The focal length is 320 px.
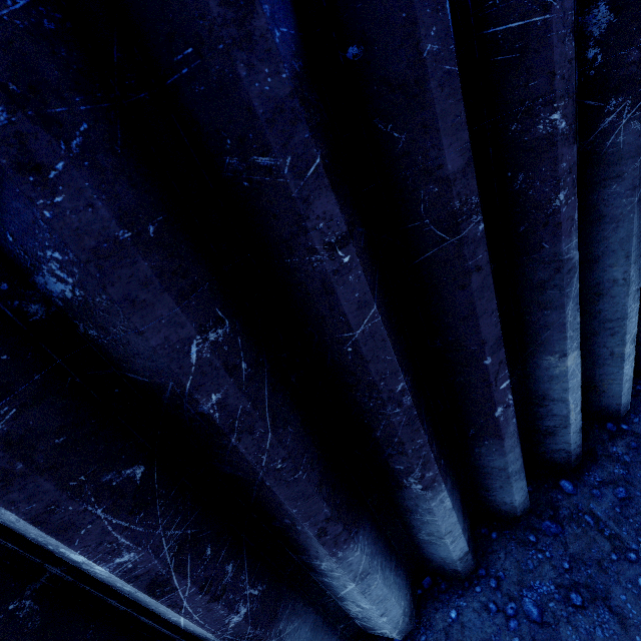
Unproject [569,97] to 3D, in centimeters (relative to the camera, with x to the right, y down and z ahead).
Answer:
(87, -78, 112)

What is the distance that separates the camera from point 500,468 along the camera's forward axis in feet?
5.84

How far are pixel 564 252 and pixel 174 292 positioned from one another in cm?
154

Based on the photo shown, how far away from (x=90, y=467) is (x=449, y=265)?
1.30 metres

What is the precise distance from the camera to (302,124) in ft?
2.59

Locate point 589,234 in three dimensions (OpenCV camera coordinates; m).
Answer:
(1.34, -0.43, 1.60)

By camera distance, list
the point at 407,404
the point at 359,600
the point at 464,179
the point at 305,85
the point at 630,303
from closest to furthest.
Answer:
1. the point at 305,85
2. the point at 464,179
3. the point at 407,404
4. the point at 359,600
5. the point at 630,303

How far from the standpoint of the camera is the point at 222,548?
4.00ft

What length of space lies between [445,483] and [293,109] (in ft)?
5.50

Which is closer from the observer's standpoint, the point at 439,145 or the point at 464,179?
the point at 439,145

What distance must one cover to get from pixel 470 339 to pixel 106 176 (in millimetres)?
1329

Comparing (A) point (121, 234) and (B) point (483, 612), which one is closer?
(A) point (121, 234)

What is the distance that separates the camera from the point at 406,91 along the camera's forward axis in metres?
0.92

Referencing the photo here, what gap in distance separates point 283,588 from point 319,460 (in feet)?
2.40

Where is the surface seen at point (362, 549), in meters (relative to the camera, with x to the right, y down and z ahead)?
(0.19, 1.04, 1.46)

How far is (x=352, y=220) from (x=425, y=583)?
230cm

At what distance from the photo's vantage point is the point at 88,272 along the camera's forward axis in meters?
0.71

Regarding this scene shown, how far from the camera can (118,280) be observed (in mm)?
730

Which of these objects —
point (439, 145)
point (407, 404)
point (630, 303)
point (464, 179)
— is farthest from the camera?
point (630, 303)

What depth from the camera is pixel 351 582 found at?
4.86 ft

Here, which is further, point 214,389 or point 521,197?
point 521,197

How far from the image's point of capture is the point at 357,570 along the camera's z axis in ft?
4.80

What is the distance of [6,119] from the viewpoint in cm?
58
